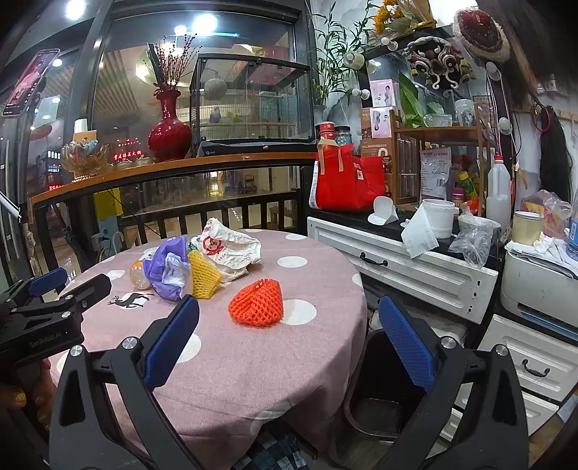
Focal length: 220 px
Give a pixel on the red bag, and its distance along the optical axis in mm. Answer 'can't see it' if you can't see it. 347,184, 785 mm
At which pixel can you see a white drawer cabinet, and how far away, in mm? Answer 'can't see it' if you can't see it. 415,275, 541 mm
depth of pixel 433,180 639 mm
